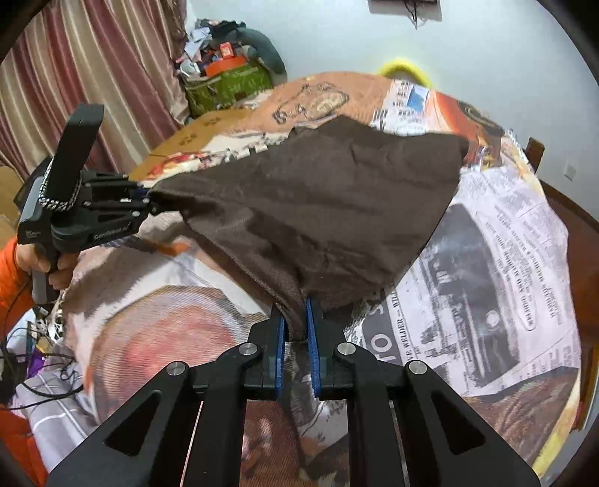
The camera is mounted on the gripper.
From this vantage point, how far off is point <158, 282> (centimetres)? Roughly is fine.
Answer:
about 18 cm
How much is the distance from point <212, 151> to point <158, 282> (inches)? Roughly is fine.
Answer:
about 17 in
